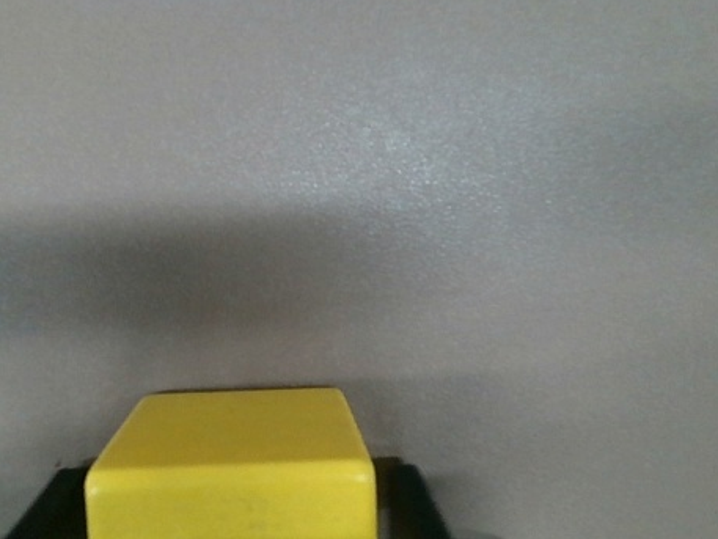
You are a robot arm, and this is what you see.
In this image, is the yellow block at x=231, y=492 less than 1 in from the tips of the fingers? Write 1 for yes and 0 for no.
0
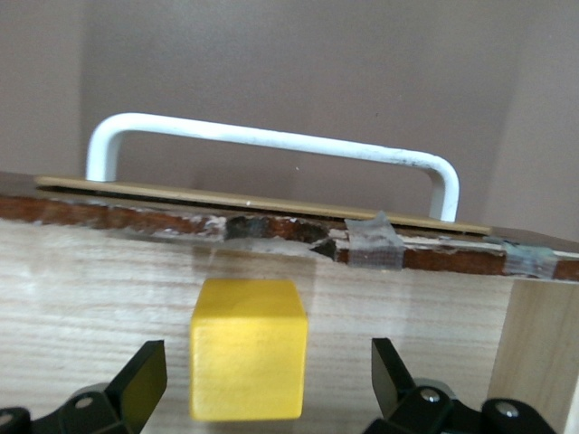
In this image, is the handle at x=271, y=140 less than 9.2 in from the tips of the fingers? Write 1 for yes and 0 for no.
1
